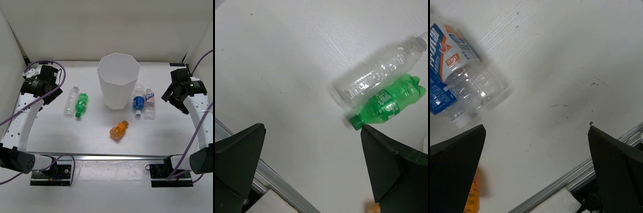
Range to pixel (468,72)?
About 30.7cm.

Range to the white-red bottle at pixel (450,57)?
About 26.6cm.

Range to pixel (533,122)?
About 36.0cm.

Range to pixel (563,190)?
About 40.1cm.

Range to pixel (443,184)?
About 9.0cm.

Range to pixel (444,71)?
About 27.1cm.

